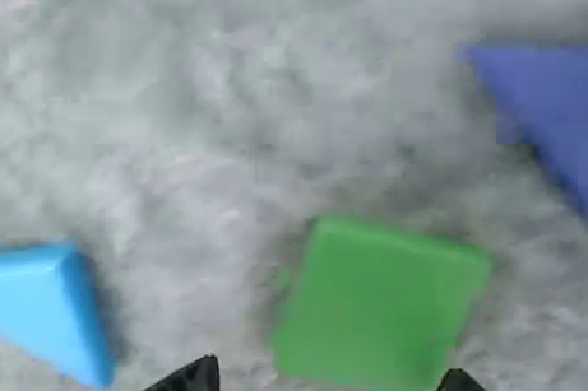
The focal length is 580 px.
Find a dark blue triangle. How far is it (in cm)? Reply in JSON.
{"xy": [580, 102], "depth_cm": 10.0}
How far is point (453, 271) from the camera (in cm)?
11.4
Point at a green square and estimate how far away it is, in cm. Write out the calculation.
Location: (374, 311)
Endpoints: (291, 289), (461, 329)
Size in the image = sqrt((461 - 291)**2 + (329 - 289)**2) = 175 px
True size ~ 3.5 cm
Depth = focal length * true size / size in the image = 580 * 3.5 / 175 = 11.6 cm
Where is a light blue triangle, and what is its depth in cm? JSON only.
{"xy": [26, 293], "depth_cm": 11.9}
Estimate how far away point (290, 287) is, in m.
0.13
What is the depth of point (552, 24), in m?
0.10
